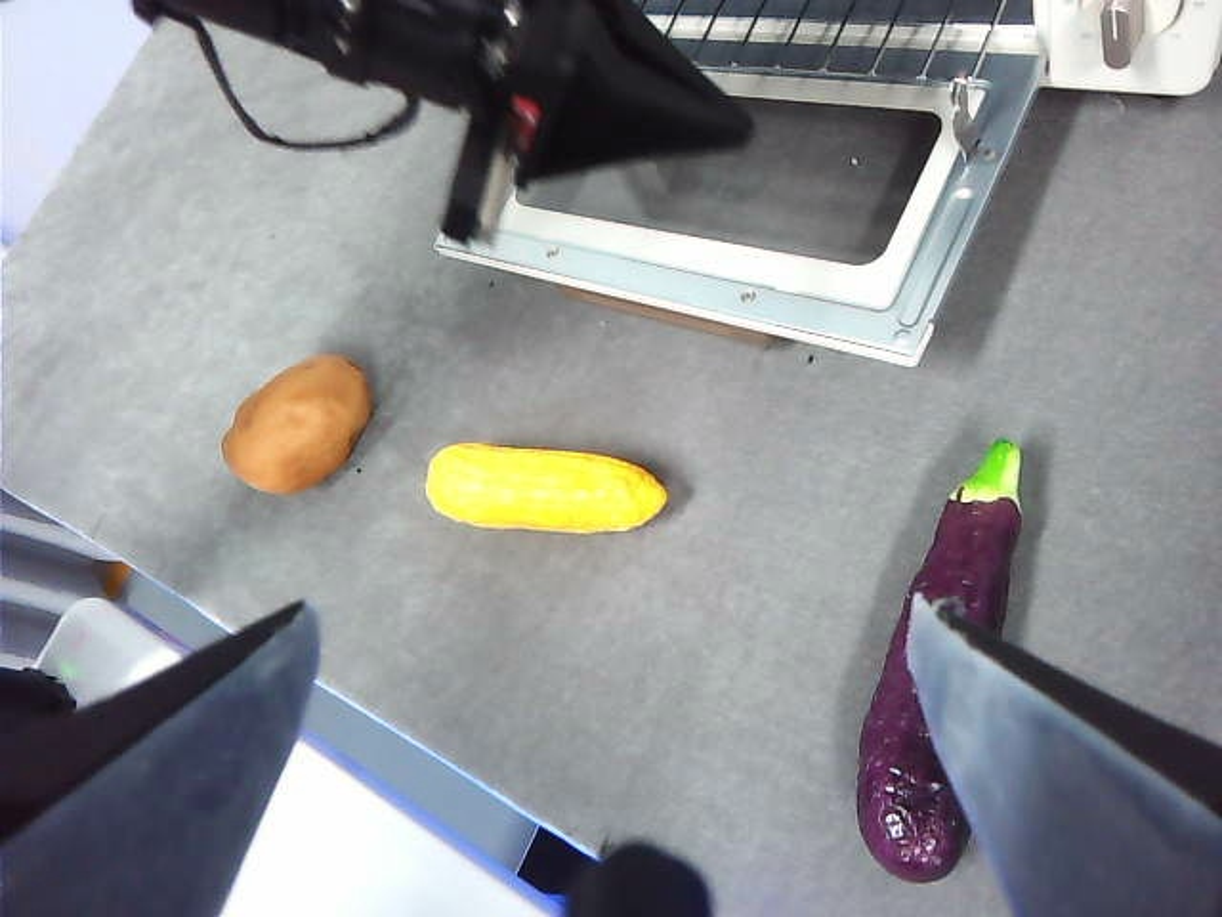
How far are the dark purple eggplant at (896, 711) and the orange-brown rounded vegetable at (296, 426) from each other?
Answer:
Approximately 35.4 cm.
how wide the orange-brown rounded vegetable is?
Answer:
Approximately 6.5 cm.
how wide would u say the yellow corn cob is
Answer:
Approximately 4.1 cm.
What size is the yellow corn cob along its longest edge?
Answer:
Approximately 12.9 cm.
